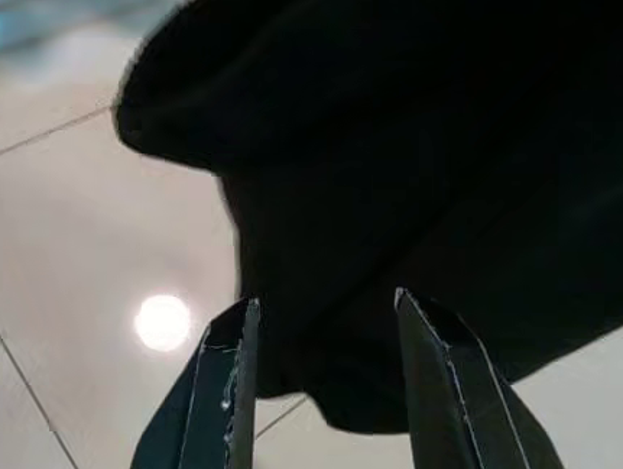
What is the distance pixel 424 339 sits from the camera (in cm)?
9.5

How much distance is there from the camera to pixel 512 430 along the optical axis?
76 mm

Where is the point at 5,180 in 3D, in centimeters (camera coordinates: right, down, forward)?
(-42.7, -7.6, 78.0)

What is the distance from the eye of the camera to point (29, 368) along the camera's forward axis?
696 millimetres

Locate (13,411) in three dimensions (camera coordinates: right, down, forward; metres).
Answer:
(-0.354, 0.210, 0.671)

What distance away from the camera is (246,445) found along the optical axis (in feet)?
0.270

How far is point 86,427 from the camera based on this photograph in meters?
0.685

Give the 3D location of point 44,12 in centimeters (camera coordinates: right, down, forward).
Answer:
(-42.3, -35.1, 88.2)

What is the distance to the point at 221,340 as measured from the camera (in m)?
0.091

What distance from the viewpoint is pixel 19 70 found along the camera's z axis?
33.12 inches

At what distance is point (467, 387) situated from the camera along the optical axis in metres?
0.081

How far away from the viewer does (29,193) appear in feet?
2.566

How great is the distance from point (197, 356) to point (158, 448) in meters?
0.017
